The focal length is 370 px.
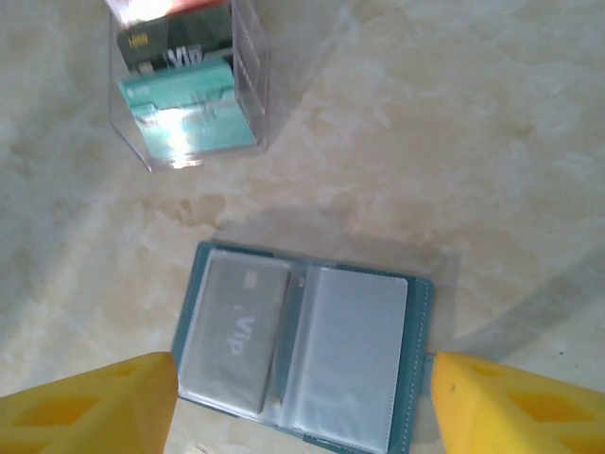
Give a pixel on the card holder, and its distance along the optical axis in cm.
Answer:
[302,351], 22.0 cm

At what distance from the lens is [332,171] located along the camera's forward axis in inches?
9.99

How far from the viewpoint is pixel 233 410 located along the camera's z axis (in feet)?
0.720

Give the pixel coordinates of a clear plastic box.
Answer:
(250, 84)

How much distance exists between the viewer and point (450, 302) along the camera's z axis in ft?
0.692

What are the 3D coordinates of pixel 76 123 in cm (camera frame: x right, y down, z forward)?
(-21.2, -10.1, 34.4)

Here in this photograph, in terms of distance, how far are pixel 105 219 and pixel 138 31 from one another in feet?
0.479

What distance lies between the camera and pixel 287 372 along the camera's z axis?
219 millimetres

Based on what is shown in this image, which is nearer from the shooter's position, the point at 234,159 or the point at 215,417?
the point at 215,417

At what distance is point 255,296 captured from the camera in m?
0.234

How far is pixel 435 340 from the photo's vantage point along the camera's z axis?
0.682ft

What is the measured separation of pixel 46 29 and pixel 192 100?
27.5cm

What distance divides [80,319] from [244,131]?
0.627ft

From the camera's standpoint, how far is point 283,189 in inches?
10.29

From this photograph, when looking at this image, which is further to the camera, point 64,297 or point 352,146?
point 64,297

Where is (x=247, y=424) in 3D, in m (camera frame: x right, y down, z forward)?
(-0.034, 0.119, 0.227)

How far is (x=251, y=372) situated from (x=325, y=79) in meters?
0.208

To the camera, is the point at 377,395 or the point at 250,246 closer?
the point at 377,395

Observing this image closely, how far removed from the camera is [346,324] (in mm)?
217
